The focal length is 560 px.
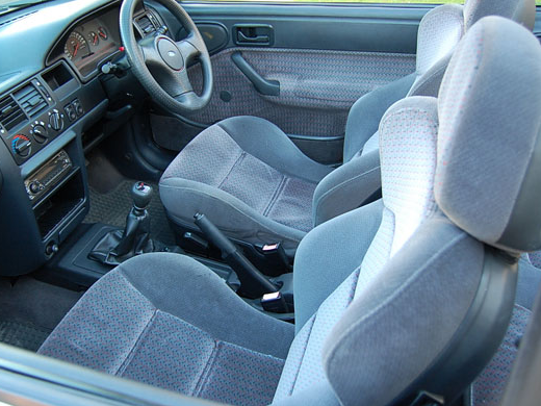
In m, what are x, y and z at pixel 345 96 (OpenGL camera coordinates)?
(0.31, 0.44, -2.35)

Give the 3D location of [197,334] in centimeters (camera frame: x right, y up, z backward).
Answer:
(-18, -31, -134)

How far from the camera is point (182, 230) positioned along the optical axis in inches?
79.1

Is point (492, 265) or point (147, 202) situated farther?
point (147, 202)

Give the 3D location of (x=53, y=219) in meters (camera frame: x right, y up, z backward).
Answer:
(-0.77, -0.06, -1.96)

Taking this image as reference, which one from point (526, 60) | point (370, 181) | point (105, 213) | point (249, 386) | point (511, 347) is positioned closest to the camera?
point (526, 60)

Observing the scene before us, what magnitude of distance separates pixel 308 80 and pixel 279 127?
0.83ft

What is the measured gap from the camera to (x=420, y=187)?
0.86m

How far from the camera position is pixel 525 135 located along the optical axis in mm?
642

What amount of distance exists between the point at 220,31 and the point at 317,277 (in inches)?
61.4

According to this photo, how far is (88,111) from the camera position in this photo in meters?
2.05

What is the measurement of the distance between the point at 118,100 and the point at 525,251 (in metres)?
1.85

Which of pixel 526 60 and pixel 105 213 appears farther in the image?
pixel 105 213

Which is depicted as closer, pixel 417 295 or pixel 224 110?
pixel 417 295

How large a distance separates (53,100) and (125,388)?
1.41 m

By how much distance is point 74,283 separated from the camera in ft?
6.41

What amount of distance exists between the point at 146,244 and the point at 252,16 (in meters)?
1.08

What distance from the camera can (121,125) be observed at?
2.51m

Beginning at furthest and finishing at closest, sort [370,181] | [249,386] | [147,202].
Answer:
1. [147,202]
2. [370,181]
3. [249,386]

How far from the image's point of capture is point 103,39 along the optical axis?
2.22 meters

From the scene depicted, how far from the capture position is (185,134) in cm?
263

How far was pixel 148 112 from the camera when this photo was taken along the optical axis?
8.68 feet

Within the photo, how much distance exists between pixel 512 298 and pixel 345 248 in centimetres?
49
